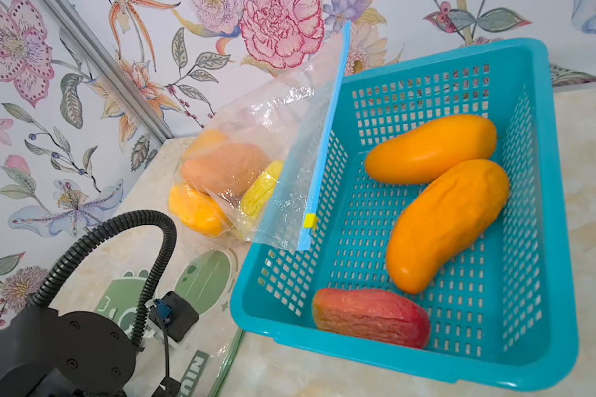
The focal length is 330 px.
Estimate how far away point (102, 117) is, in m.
0.750
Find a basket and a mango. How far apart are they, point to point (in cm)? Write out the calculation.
Basket: at (499, 303), depth ≈ 31.1 cm
Mango: at (369, 313), depth ≈ 31.4 cm
Offset in the image plane ≈ 12.4 cm
Depth offset = 31.4 − 31.1 = 0.3 cm
Straight-line distance = √(offset in the image plane² + depth offset²) = √(12.4² + 0.3²) = 12.4 cm
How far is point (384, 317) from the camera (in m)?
0.308
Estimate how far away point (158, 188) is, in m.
0.718
